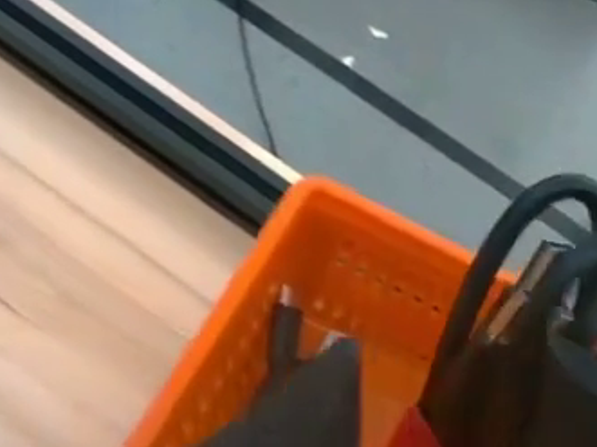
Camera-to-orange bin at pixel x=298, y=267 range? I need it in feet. 0.6 feet
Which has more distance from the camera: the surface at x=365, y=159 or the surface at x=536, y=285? The surface at x=365, y=159
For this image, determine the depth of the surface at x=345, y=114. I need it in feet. 5.0 feet
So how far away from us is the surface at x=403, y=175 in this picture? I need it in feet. 4.7 feet
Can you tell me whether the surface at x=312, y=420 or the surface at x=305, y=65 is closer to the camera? The surface at x=312, y=420
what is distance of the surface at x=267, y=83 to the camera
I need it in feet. 5.0 feet
